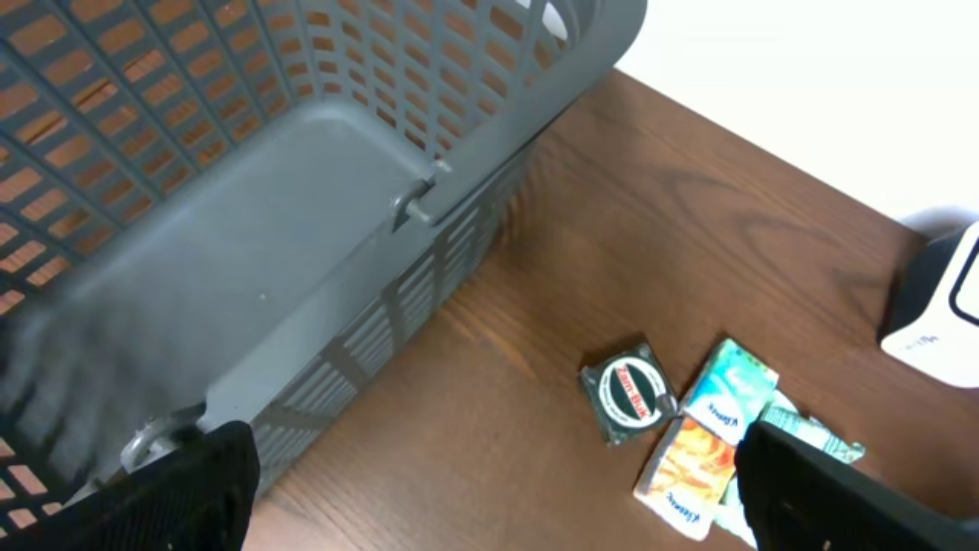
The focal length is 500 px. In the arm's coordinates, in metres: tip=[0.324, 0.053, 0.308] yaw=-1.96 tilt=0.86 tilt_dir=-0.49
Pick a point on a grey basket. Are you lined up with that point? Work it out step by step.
Grey basket: at (325, 123)
Going straight down, the gripper lands at: (444, 478)
Error right in the image ≈ -0.127 m
Error up in the image ≈ 0.309 m
Image right, in the arm's axes = (cos(yaw), sin(yaw)) = (cos(-1.96), sin(-1.96)) = (-0.379, -0.925)
Image up, in the arm's axes = (-sin(yaw), cos(yaw)) = (0.925, -0.379)
Move = error right × image right + error up × image up = -0.127 × (-0.379, -0.925) + 0.309 × (0.925, -0.379) = (0.334, 0.000) m
New position = tip + move = (0.324, 0.053) + (0.334, 0.000) = (0.658, 0.053) m
Length of the move = √(0.334² + 0.000²) = 0.334 m
Lined up (within 0.02 m)? 0.334 ≥ 0.02, so no
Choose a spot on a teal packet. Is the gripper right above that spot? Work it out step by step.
Teal packet: at (725, 400)
Going straight down, the gripper lands at: (444, 478)
Error right in the image ≈ 0.221 m
Error up in the image ≈ 0.058 m
Image right, in the arm's axes = (cos(yaw), sin(yaw)) = (cos(-1.96), sin(-1.96)) = (-0.379, -0.925)
Image up, in the arm's axes = (-sin(yaw), cos(yaw)) = (0.925, -0.379)
Move = error right × image right + error up × image up = 0.221 × (-0.379, -0.925) + 0.058 × (0.925, -0.379) = (-0.030, -0.226) m
New position = tip + move = (0.324, 0.053) + (-0.030, -0.226) = (0.294, -0.173) m
Length of the move = √((-0.030)² + (-0.226)²) = 0.228 m
Lined up (within 0.02 m)? 0.228 ≥ 0.02, so no
